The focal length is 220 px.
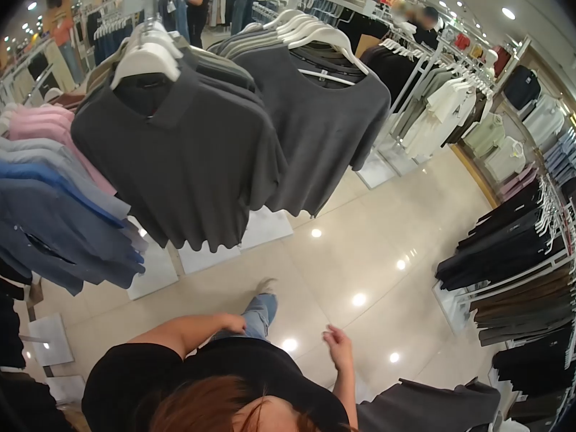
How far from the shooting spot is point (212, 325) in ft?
1.32

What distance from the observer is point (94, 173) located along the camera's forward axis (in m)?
0.38

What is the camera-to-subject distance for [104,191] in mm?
412

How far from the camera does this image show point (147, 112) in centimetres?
30.0

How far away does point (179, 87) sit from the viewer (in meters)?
0.26

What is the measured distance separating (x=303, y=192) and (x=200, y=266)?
878 mm

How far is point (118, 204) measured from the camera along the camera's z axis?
46.6cm

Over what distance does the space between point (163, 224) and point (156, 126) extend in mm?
438

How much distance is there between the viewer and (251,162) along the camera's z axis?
1.421ft

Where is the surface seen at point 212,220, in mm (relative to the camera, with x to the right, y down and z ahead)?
(-237, 16, 666)

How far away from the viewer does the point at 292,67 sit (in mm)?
443

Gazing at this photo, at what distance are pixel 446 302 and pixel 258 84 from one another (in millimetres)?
1981

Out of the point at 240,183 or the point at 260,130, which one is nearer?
the point at 260,130

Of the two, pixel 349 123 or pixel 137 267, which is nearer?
pixel 349 123

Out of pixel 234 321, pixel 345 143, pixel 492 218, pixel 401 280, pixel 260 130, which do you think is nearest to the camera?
pixel 260 130

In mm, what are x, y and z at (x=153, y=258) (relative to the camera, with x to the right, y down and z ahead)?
(-782, 248, 1097)

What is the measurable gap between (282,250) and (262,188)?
40.74 inches

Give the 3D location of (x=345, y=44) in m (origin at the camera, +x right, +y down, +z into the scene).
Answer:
(0.134, -0.397, 0.384)

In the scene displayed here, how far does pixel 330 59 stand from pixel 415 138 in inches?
44.16

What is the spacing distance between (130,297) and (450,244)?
2.81m

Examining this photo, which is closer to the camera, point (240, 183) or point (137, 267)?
point (240, 183)

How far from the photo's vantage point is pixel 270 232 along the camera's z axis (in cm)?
151.4

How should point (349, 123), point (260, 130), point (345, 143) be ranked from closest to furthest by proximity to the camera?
point (260, 130), point (349, 123), point (345, 143)
